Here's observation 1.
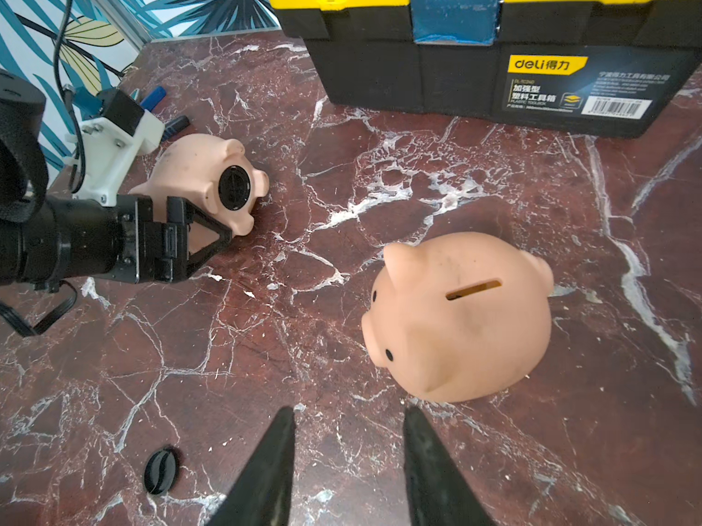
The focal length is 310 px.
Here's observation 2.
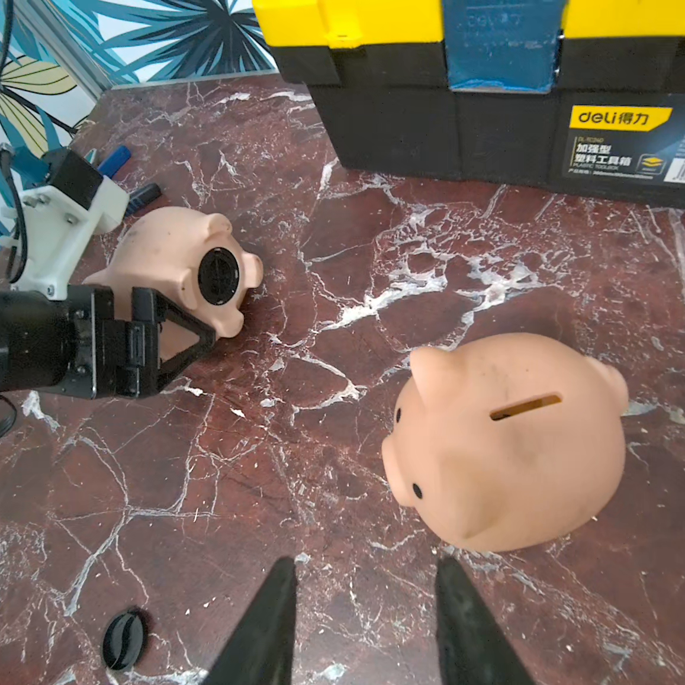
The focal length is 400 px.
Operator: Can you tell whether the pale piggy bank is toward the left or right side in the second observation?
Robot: right
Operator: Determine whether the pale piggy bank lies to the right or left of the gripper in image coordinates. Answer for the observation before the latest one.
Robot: right
